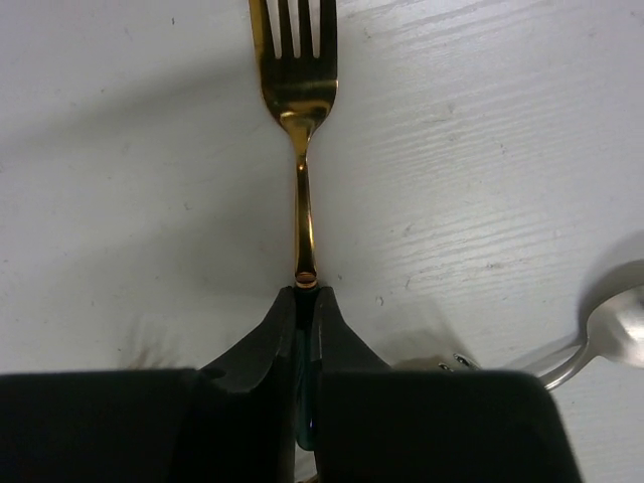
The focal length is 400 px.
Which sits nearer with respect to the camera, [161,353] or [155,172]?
[155,172]

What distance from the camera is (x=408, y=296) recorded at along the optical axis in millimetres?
153

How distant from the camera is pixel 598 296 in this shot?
150mm

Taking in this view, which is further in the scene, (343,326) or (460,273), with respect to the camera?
(460,273)

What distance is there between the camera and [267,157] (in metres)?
0.132

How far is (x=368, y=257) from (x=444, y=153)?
44 millimetres

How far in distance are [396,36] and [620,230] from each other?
104 mm

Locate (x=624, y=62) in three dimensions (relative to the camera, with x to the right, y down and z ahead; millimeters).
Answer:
(90, -54, 118)

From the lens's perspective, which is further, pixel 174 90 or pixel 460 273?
pixel 460 273

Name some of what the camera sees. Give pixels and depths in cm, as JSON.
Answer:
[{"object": "gold fork", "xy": [299, 91], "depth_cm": 12.0}, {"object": "silver spoon", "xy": [614, 332], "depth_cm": 14.1}]

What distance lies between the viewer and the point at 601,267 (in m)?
0.146

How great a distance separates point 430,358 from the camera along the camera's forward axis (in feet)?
0.538

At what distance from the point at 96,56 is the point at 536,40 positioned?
0.132 meters

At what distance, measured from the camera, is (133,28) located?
4.59 inches

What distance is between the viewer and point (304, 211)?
137 mm

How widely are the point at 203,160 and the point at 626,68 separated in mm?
134

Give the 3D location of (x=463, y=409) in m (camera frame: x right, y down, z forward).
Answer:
(0.011, 0.013, 0.031)

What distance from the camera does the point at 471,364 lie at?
0.543 feet
